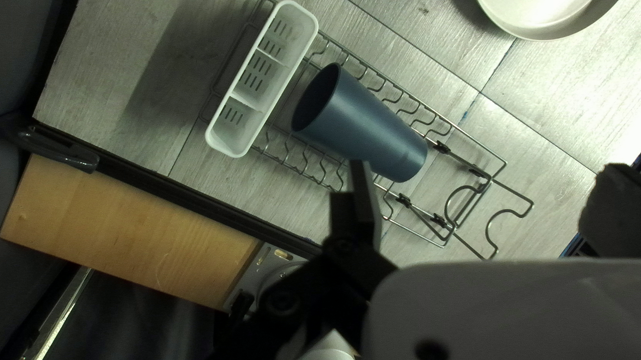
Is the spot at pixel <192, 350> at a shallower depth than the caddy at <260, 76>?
no
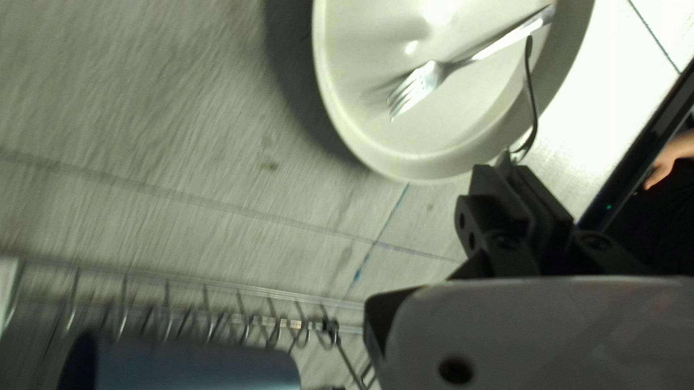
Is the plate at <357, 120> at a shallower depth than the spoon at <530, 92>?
yes
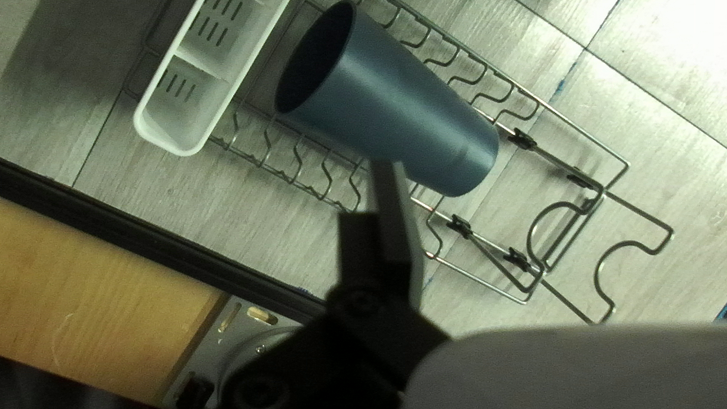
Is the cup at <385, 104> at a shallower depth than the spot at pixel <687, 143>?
yes
